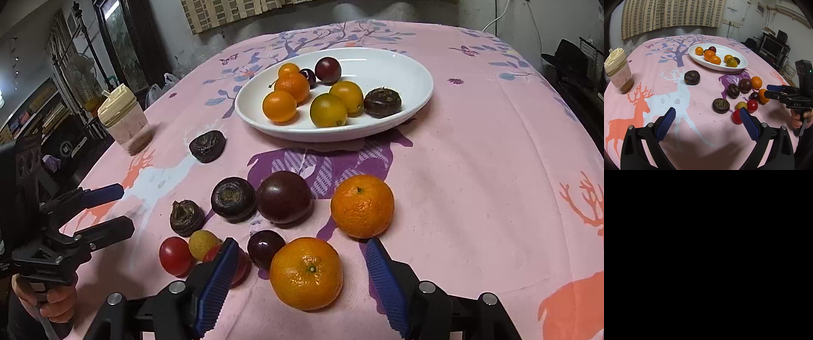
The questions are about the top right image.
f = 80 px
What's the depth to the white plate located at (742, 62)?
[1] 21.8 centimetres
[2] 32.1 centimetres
2
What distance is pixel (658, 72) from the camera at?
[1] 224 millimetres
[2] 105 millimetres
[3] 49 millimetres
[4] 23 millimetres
1
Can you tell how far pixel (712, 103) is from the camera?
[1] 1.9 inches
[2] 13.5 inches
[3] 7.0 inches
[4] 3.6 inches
3
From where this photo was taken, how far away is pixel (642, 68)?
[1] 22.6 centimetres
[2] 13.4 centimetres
1
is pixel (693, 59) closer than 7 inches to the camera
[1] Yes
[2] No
2
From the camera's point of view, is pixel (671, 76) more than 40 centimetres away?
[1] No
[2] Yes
1
